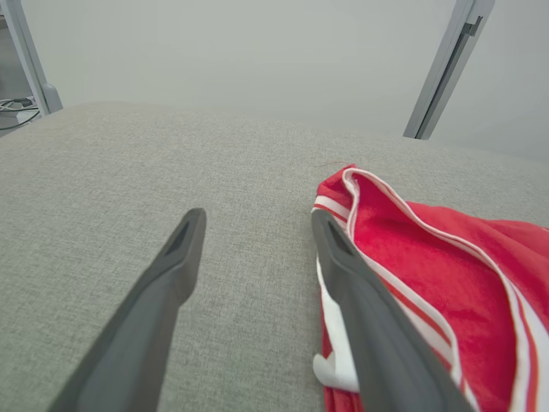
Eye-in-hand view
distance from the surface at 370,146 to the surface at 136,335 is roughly 33.8cm
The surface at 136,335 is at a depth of 6.3cm.
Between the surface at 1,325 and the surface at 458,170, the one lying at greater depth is the surface at 458,170.
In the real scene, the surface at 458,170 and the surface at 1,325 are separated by 41.0cm, point to point.
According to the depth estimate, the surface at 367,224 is 18.5cm from the camera.
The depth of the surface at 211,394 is 13.5cm.
